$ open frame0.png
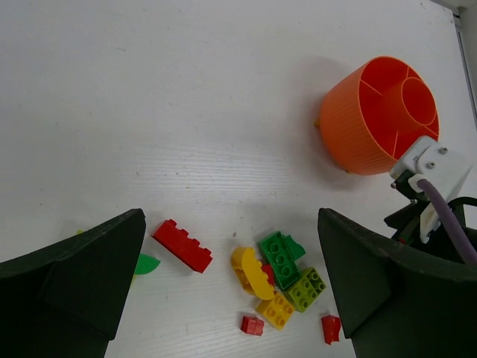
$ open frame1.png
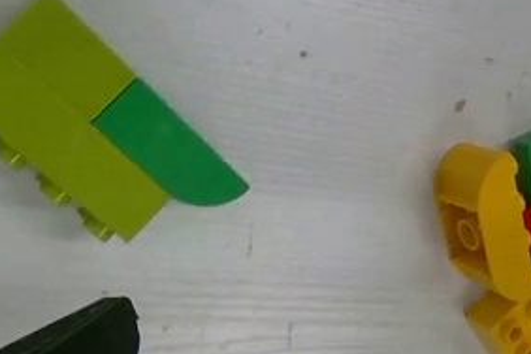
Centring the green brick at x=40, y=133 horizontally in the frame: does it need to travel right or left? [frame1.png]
Right

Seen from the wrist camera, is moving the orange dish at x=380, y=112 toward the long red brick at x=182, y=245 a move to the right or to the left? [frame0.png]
Left

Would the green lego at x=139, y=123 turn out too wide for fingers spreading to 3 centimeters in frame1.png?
No

